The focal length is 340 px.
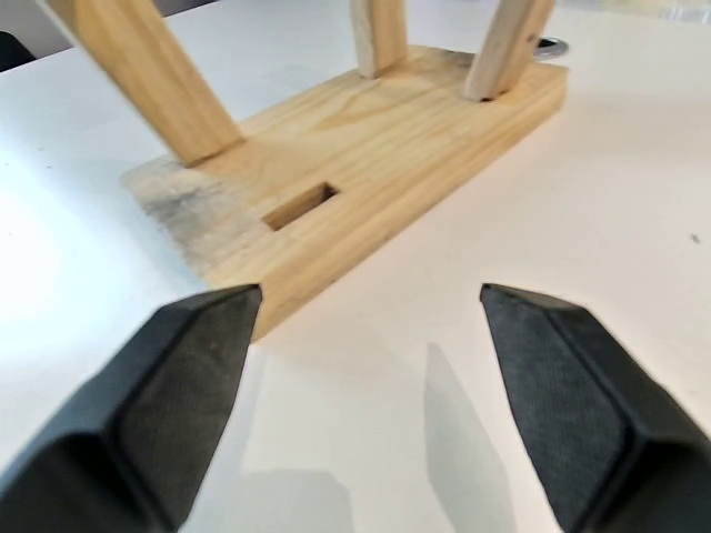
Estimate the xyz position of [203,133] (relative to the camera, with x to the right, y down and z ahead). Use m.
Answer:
(-0.087, -0.083, 0.188)

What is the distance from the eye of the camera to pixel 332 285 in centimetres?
15.5

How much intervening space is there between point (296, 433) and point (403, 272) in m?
0.080

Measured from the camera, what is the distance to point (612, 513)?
5.4 cm

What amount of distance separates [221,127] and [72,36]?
0.070 m

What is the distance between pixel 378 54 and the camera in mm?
234

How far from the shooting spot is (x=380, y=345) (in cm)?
13.0

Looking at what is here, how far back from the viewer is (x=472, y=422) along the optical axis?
0.108 m

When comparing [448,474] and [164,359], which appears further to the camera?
[448,474]

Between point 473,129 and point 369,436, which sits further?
point 473,129

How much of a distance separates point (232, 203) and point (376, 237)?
0.071 meters

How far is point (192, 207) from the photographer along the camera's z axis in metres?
0.166

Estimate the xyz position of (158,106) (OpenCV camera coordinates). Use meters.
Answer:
(-0.101, -0.088, 0.169)

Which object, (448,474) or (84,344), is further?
(84,344)

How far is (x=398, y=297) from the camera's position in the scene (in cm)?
14.4

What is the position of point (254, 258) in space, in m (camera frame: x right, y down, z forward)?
(-0.043, -0.010, 0.137)

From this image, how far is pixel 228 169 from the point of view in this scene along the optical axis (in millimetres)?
184

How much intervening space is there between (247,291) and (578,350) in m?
0.077

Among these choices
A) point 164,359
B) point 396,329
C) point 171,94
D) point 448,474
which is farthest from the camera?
point 171,94

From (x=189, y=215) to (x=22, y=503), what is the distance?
14.0cm

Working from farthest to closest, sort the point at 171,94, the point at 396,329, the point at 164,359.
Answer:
the point at 171,94 > the point at 396,329 > the point at 164,359

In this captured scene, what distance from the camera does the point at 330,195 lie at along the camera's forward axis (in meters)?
0.165

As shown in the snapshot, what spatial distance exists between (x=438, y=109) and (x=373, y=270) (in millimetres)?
114
